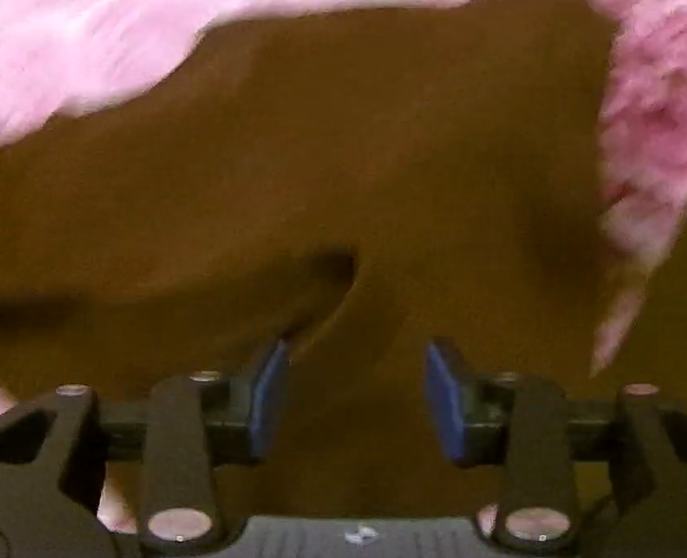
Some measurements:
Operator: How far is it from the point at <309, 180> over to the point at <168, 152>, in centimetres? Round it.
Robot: 8
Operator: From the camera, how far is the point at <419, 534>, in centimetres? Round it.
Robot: 7
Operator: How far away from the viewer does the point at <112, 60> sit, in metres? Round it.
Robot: 0.32
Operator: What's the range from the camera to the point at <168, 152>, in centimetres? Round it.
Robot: 30
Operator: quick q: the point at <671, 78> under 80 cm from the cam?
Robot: Yes
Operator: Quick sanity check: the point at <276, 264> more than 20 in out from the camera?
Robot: No
